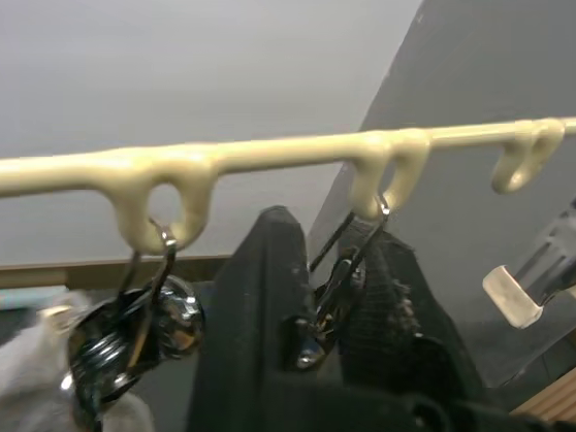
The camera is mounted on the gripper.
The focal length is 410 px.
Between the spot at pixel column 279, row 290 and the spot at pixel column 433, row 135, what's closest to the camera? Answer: the spot at pixel column 279, row 290
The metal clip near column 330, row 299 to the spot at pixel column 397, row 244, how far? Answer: approximately 0.7 inches
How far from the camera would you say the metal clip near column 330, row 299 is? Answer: approximately 3.3 inches
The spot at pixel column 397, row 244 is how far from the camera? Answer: approximately 3.3 inches
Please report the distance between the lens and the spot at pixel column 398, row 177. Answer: approximately 3.6 inches
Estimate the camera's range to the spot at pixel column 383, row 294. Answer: approximately 2.9 inches
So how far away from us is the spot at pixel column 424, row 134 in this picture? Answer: approximately 3.5 inches
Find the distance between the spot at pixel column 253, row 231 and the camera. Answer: approximately 3.4 inches
